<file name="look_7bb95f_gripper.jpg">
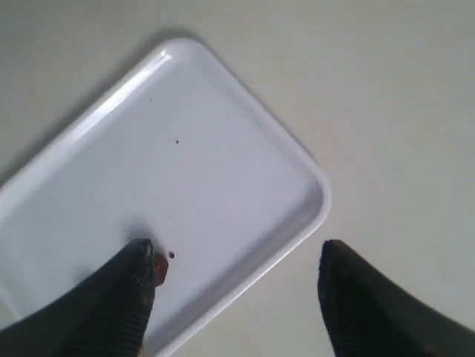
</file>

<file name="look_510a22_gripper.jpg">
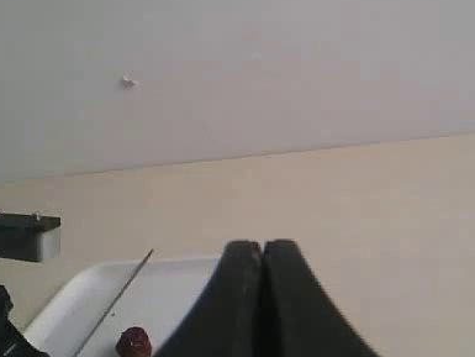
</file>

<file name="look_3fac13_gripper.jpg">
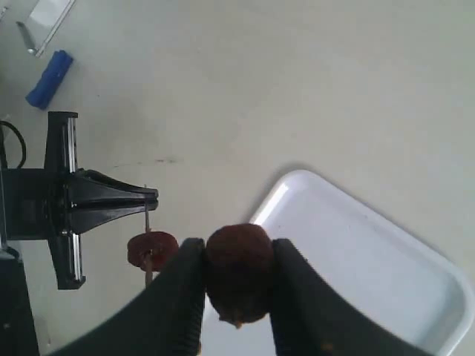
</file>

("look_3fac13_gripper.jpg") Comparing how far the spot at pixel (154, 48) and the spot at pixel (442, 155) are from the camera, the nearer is the spot at pixel (442, 155).
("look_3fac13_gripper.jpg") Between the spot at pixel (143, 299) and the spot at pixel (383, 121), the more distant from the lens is the spot at pixel (383, 121).
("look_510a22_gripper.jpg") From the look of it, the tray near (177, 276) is 548 millimeters from the camera.
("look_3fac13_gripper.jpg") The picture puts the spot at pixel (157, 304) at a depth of 78 millimeters.
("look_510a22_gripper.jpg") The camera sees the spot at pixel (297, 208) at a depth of 619 millimeters.
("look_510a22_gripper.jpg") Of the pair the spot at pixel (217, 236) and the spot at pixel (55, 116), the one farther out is the spot at pixel (55, 116).
